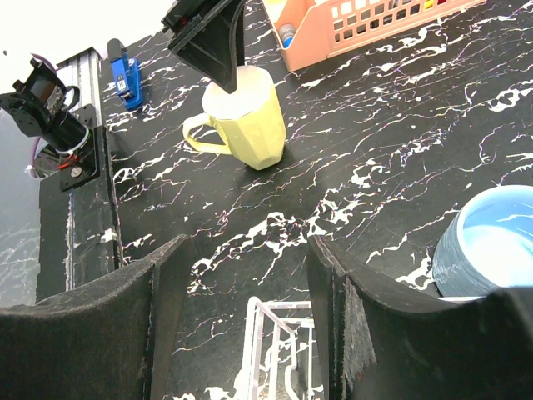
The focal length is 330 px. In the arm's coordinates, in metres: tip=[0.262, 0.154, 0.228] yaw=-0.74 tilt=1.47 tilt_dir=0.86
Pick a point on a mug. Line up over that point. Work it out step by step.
Mug: pixel (246, 117)
Spot straight below the gripper: (304, 322)
Error right in the image ≈ -0.036 m
Error up in the image ≈ 0.198 m
Image right, in the arm's axes = (cos(yaw), sin(yaw)) = (cos(-0.74), sin(-0.74)) = (0.738, -0.674)
Image up, in the arm's axes = (-sin(yaw), cos(yaw)) = (0.674, 0.738)
Move = error right × image right + error up × image up = -0.036 × (0.738, -0.674) + 0.198 × (0.674, 0.738) = (0.107, 0.170) m
New position = tip + move = (0.262, 0.154) + (0.107, 0.170) = (0.369, 0.324) m
Distance to move = √(0.107² + 0.170²) = 0.201 m
Lined up before the move (within 0.02 m)? 0.201 ≥ 0.02, so no
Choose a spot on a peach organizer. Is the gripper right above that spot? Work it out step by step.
Peach organizer: pixel (331, 28)
Spot straight below the gripper: (304, 322)
Error right in the image ≈ 0.075 m
Error up in the image ≈ 0.409 m
Image right, in the arm's axes = (cos(yaw), sin(yaw)) = (cos(-0.74), sin(-0.74)) = (0.738, -0.674)
Image up, in the arm's axes = (-sin(yaw), cos(yaw)) = (0.674, 0.738)
Move = error right × image right + error up × image up = 0.075 × (0.738, -0.674) + 0.409 × (0.674, 0.738) = (0.331, 0.251) m
New position = tip + move = (0.262, 0.154) + (0.331, 0.251) = (0.593, 0.405) m
Distance to move = √(0.331² + 0.251²) = 0.415 m
Lined up (within 0.02 m)? 0.415 ≥ 0.02, so no
